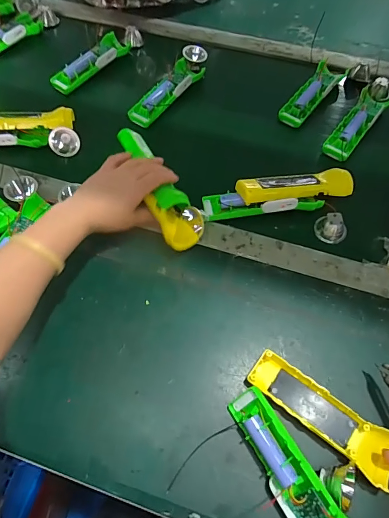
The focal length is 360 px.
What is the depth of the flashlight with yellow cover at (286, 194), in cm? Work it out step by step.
Endpoints: (202, 204), (353, 185)
Real span ≈ 21.2 cm
Span in pixels = √((353 - 202)² + (204 - 185)²) = 152 px
Distance from the camera = focal length · real span / span in pixels = 360 · 21.2 / 152 = 50.2 cm
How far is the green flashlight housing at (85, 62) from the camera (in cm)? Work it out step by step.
Endpoints: (55, 89), (119, 42)
Real span ≈ 14.5 cm
Span in pixels = √((119 - 55)² + (89 - 42)²) = 79 px
Distance from the camera = focal length · real span / span in pixels = 360 · 14.5 / 79 = 66.1 cm
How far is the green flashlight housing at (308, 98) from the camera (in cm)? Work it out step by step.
Endpoints: (347, 69), (293, 128)
Real span ≈ 13.6 cm
Span in pixels = √((347 - 293)² + (128 - 69)²) = 80 px
Distance from the camera = focal length · real span / span in pixels = 360 · 13.6 / 80 = 61.2 cm
